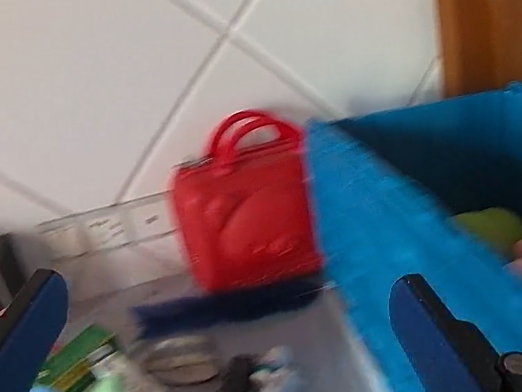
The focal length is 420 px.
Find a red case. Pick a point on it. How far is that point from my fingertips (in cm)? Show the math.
Where the fingertips would meet: pixel (223, 266), depth ≈ 13.1 cm
Red case: pixel (239, 202), depth ≈ 62.6 cm
Forward = object depth - fingertip depth = 62.6 - 13.1 = 49.5 cm
Right of the fingertips ≈ 2.3 cm
Down from the fingertips ≈ 3.3 cm
Straight-line distance = sqrt(forward^2 + right^2 + down^2) = sqrt(49.5^2 + 2.3^2 + 3.3^2) = 49.7 cm
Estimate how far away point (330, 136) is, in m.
0.50
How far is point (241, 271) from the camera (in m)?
0.66
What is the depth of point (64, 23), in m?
0.63
